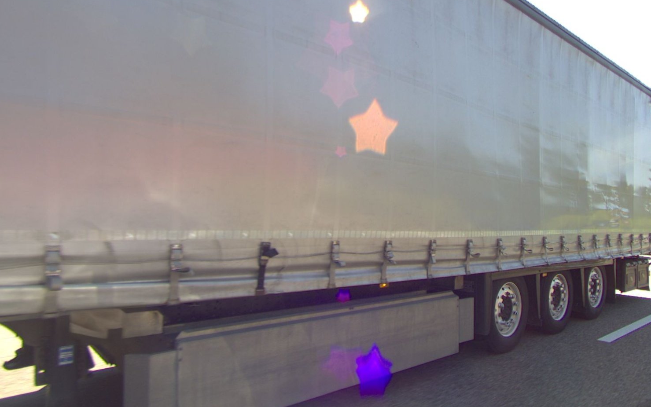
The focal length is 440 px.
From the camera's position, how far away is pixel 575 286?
5.95m

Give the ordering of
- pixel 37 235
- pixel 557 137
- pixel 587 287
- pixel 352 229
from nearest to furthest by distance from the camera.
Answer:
pixel 37 235 < pixel 352 229 < pixel 557 137 < pixel 587 287

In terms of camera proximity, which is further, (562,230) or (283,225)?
(562,230)

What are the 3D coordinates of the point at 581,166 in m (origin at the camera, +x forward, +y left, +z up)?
(5.85, -3.48, 0.49)

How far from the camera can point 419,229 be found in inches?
137

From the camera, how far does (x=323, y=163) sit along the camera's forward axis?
3.02 metres

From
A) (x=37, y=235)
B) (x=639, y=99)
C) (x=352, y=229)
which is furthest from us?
(x=639, y=99)

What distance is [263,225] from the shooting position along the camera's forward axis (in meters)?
2.64

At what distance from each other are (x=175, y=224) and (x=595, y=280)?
628 centimetres

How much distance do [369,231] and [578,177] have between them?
13.4 feet

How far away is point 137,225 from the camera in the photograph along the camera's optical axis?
2.19 meters

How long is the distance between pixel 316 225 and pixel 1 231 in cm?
163

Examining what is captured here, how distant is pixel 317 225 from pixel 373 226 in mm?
526

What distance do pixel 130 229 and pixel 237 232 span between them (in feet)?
1.95

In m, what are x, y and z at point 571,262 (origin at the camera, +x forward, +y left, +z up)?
(5.52, -3.19, -0.74)

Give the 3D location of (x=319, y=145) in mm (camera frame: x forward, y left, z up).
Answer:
(2981, 40, 375)

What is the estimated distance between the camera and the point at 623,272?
7.39 m

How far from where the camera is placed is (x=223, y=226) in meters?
2.49

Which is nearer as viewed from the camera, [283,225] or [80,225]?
[80,225]

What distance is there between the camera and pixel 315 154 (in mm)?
2994

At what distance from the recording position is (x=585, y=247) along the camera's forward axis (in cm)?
588

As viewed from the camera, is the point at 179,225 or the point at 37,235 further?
the point at 179,225

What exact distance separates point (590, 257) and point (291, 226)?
4.98 m
